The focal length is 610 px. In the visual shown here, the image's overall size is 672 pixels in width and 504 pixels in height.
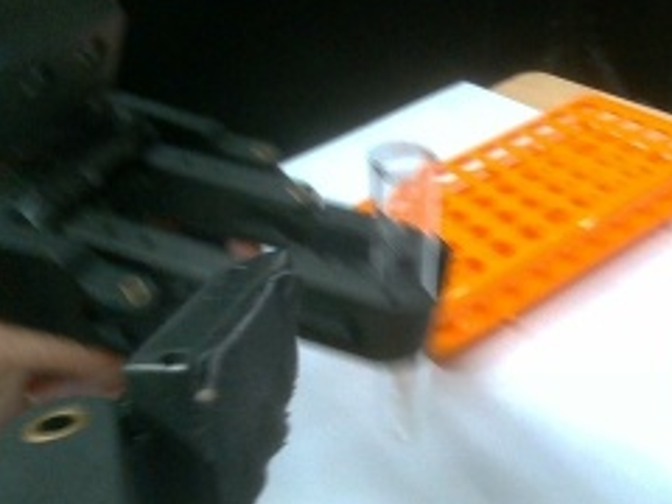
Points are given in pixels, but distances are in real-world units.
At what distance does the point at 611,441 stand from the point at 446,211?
0.555ft

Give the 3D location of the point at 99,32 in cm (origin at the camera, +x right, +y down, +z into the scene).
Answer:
(-5.5, -5.2, 15.5)

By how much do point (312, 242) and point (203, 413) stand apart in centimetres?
10.5

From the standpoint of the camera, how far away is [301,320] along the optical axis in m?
0.14

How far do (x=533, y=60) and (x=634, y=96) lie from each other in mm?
294

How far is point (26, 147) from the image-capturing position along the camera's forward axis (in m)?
0.16

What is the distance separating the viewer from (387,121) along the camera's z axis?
0.61 meters

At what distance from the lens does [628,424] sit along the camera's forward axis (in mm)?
279

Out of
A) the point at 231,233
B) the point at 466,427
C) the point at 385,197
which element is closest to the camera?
the point at 385,197

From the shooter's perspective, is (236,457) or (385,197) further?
(385,197)

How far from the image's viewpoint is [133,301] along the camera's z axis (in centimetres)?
14.1

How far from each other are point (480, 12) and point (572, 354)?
1219mm

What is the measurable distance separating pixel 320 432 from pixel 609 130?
0.28 metres

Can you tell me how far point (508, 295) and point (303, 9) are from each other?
810 mm

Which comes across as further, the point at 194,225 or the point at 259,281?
the point at 194,225

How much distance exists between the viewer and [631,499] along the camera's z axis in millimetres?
251

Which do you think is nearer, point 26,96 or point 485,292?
point 26,96

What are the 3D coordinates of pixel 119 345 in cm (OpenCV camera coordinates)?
(-4.9, 2.2, 15.0)

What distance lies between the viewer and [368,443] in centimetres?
31.6

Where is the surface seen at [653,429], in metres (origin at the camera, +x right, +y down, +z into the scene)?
(0.153, 0.086, 0.273)

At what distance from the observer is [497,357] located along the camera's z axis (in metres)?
0.34

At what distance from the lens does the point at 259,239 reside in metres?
0.18

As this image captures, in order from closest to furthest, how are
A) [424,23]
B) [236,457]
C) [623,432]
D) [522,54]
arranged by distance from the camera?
[236,457]
[623,432]
[424,23]
[522,54]
